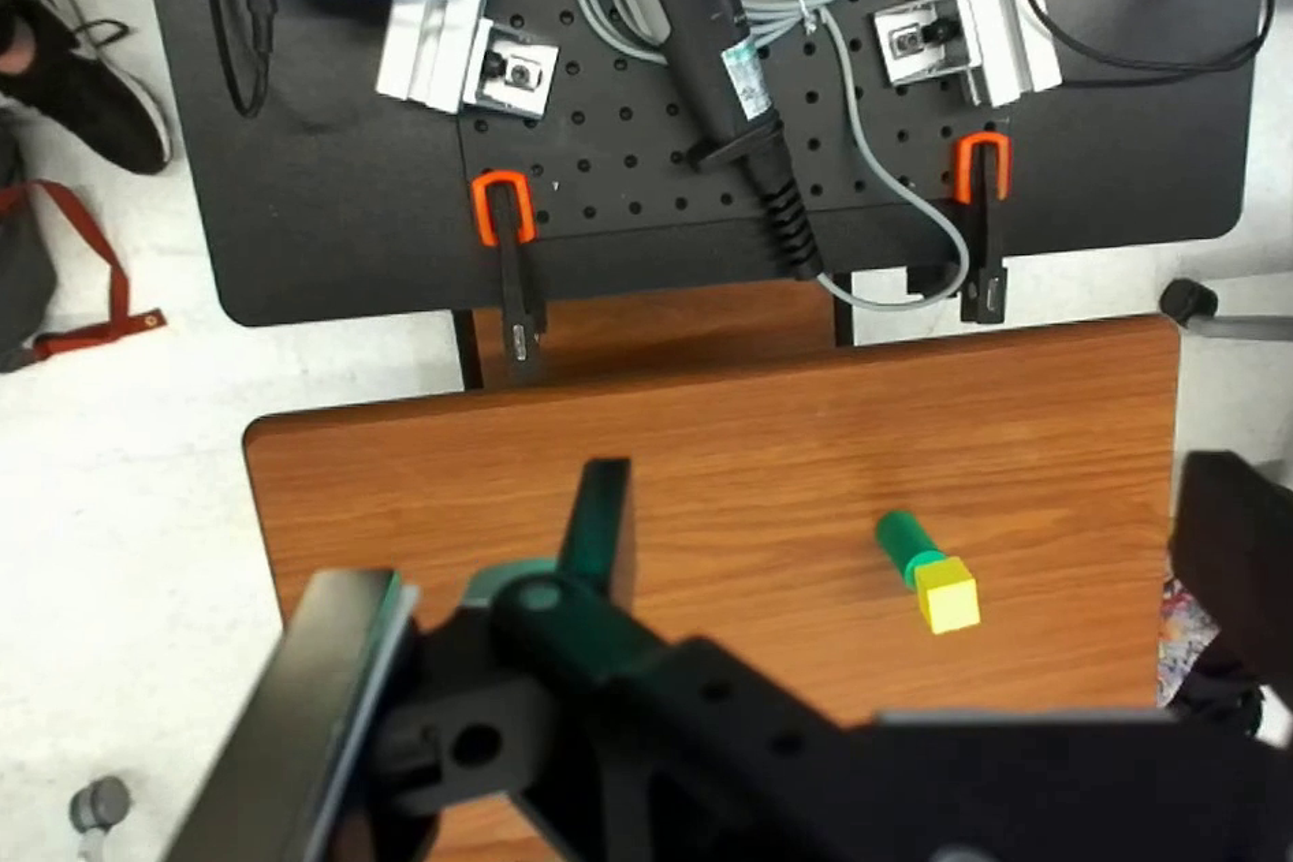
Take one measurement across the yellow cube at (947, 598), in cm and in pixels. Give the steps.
Actual size ≈ 4.1 cm
Edges: (939, 561), (955, 628)
Apparent size = √((955 − 939)² + (628 − 561)²) = 69 px
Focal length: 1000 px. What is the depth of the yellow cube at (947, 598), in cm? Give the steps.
Depth = focal length × actual size / apparent size = 1000 × 4.1 / 69 = 59.4 cm
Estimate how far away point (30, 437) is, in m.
1.326
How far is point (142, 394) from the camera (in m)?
1.335
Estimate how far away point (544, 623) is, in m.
0.108
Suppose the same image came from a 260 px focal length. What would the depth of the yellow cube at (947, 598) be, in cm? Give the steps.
Depth = focal length × actual size / apparent size = 260 × 4.1 / 69 = 15.4 cm
